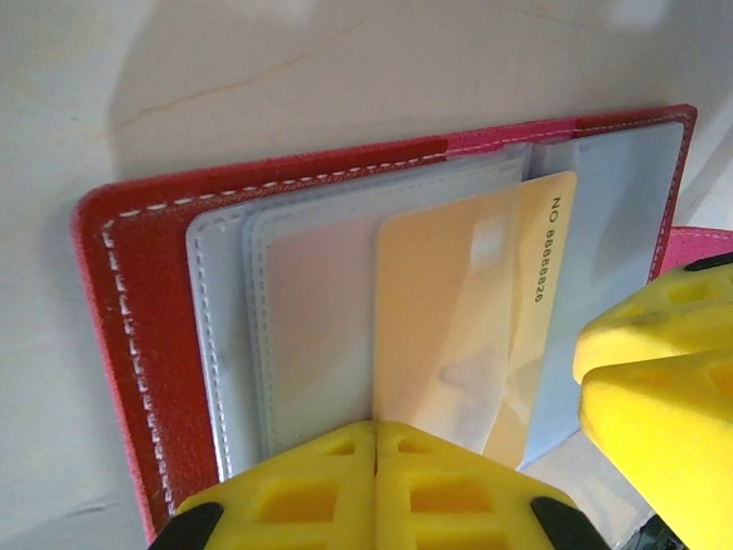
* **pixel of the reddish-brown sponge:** no reddish-brown sponge in view
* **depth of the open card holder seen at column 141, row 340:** 6.2 cm
